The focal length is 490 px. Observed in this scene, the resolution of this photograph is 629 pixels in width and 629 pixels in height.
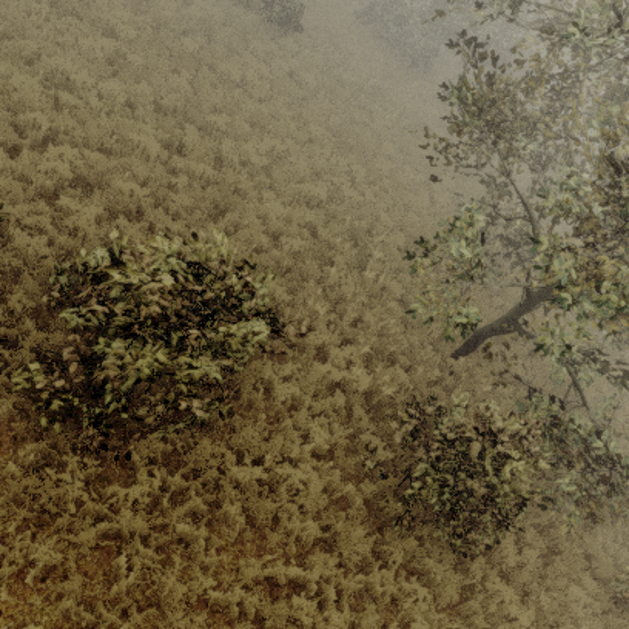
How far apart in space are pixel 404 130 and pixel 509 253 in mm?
9974

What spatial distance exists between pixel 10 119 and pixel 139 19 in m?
6.85

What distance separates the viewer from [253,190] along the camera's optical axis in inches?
494

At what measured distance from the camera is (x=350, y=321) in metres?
11.1

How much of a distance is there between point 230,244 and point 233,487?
17.1 feet

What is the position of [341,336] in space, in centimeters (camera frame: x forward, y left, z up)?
(1065, -62, -52)

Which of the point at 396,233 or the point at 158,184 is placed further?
the point at 396,233

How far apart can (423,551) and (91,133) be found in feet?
33.7

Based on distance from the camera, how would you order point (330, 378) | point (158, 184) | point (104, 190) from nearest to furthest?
point (330, 378)
point (104, 190)
point (158, 184)

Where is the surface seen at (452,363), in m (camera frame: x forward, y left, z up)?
(11.87, -3.45, -1.23)

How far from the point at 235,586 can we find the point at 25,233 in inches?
242

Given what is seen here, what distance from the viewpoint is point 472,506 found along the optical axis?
8.13 m

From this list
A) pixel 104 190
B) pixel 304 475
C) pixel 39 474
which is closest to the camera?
pixel 39 474

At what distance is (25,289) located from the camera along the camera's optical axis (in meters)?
7.98

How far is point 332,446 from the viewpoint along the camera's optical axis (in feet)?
29.4

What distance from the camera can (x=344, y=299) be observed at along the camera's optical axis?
1174 cm

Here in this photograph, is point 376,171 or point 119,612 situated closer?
point 119,612

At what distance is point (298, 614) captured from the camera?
6389 millimetres

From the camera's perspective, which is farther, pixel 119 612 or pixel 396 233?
pixel 396 233

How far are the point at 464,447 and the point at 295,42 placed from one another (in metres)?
18.7

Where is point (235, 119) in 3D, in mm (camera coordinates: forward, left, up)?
(14172, 2080, 5258)

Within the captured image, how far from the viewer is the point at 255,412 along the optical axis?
28.6ft

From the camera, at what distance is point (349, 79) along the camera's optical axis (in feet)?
69.8
